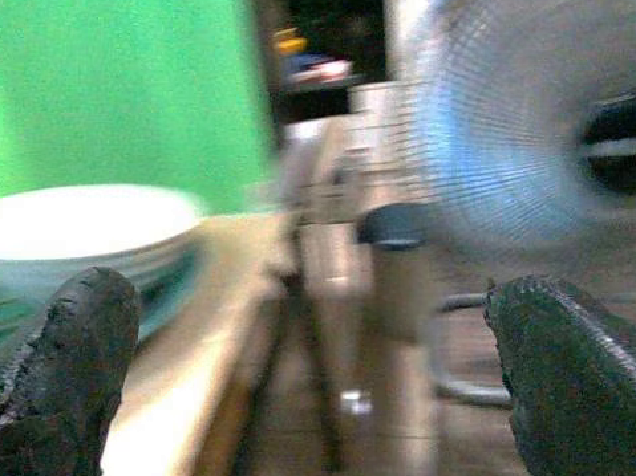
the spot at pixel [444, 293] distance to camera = 31.4 inches
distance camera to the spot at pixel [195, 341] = 12.8 inches
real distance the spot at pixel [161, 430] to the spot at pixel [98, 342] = 8.0 inches
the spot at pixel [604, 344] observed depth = 2.8 inches
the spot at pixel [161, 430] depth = 10.2 inches
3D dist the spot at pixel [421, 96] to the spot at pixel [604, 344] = 22.8 inches
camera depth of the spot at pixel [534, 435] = 3.4 inches
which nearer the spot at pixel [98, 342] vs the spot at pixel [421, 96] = the spot at pixel [98, 342]
